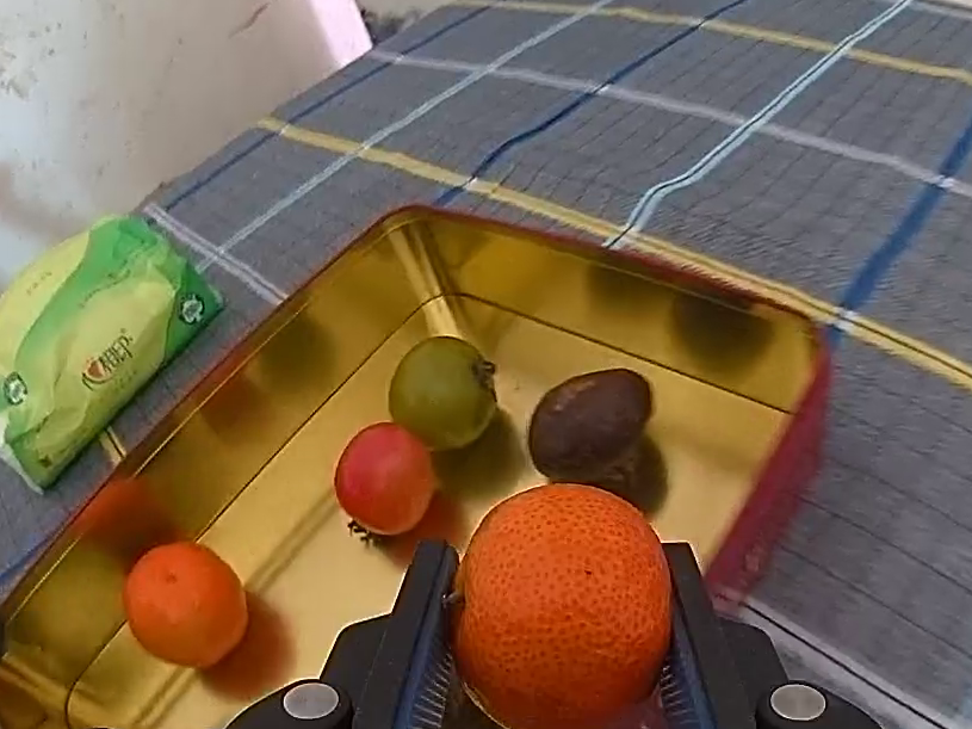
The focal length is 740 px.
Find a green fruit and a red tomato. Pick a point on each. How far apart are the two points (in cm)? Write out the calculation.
Green fruit: pixel (443, 403), depth ≈ 23.2 cm
Red tomato: pixel (383, 479), depth ≈ 21.6 cm
Offset across the image ≈ 2.7 cm
Depth offset = 23.2 - 21.6 = 1.6 cm
Straight-line distance = √(offset across the image² + depth offset²) = √(2.7² + 1.6²) = 3.1 cm
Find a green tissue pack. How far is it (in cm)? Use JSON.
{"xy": [105, 307], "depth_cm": 30.2}
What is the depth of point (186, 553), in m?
0.208
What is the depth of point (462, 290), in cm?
29.5
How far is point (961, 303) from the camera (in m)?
0.246
